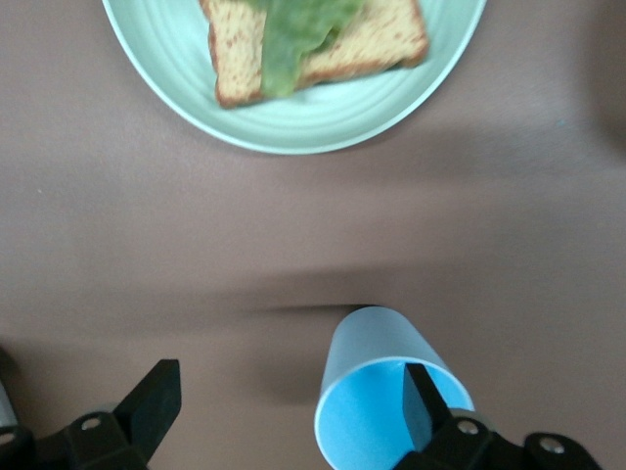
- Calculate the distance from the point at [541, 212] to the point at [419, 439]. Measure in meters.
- ~0.180 m
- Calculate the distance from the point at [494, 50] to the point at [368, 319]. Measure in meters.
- ~0.175 m
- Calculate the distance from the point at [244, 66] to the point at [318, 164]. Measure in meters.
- ~0.070 m
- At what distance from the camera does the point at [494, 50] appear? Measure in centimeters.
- ~21.8 cm
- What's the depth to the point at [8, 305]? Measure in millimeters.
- ~260 mm
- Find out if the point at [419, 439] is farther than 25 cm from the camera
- no
